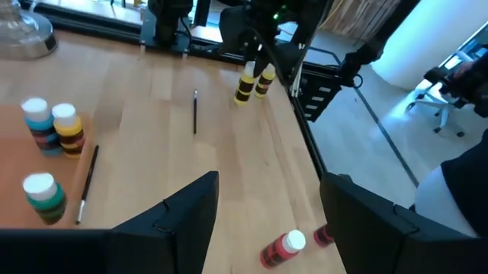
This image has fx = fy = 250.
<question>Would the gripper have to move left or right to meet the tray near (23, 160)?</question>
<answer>Left.</answer>
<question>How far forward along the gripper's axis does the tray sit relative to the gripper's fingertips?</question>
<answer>24.6 centimeters.</answer>
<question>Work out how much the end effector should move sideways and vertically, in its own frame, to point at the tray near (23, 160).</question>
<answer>35.6 centimeters left; 10.4 centimeters down.</answer>
